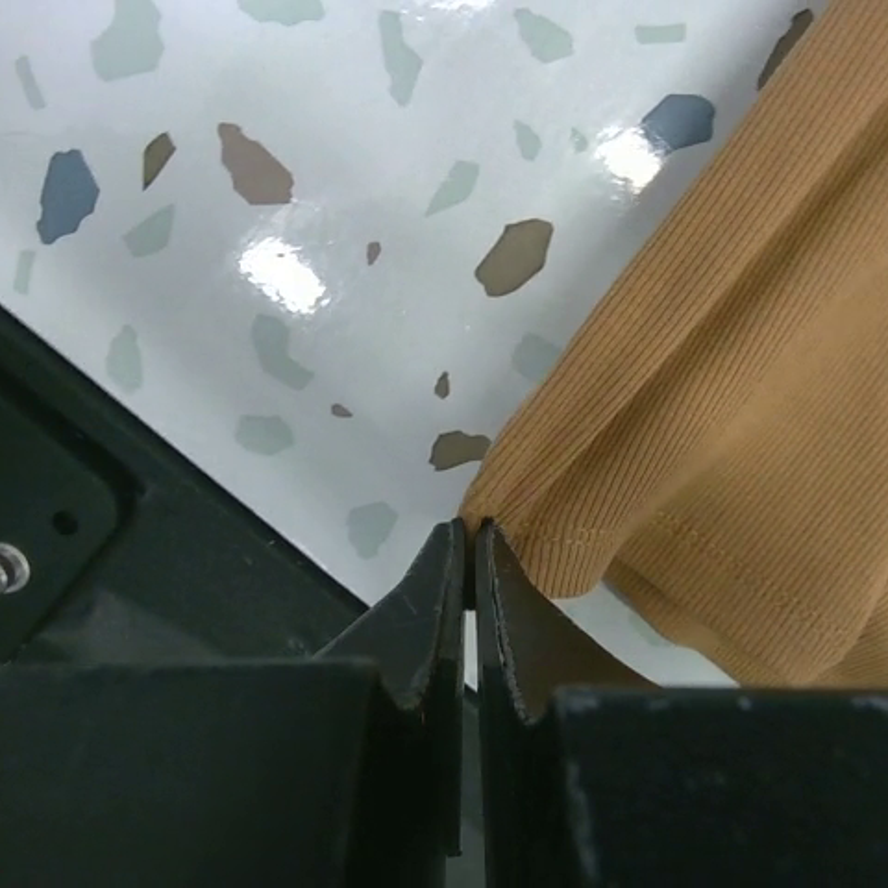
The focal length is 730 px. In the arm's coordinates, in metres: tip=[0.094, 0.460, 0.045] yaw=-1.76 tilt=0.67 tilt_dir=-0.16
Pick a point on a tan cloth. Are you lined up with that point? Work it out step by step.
Tan cloth: pixel (789, 433)
Where the gripper would land if it went straight down: (475, 499)
Offset right in the picture: about 0.071 m
Offset up in the picture: about 0.020 m
Picture right, in the arm's axes = (cos(yaw), sin(yaw)) = (cos(-1.76), sin(-1.76)) = (-0.188, -0.982)
Picture up, in the arm's axes = (-sin(yaw), cos(yaw)) = (0.982, -0.188)
Move = offset right * picture right + offset up * picture up = 0.071 * (-0.188, -0.982) + 0.020 * (0.982, -0.188) = (0.006, -0.073) m
Goal = tip + move = (0.094, 0.460) + (0.006, -0.073) = (0.100, 0.387) m
Distance to move = sqrt(0.006^2 + (-0.073)^2) = 0.073 m
Lined up (within 0.02 m)? 0.073 >= 0.02, so no
